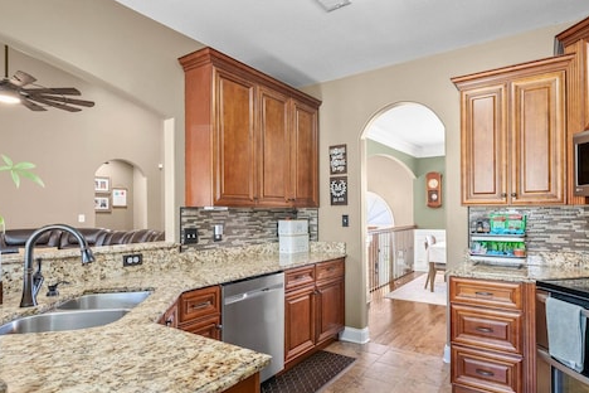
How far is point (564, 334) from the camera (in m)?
1.872
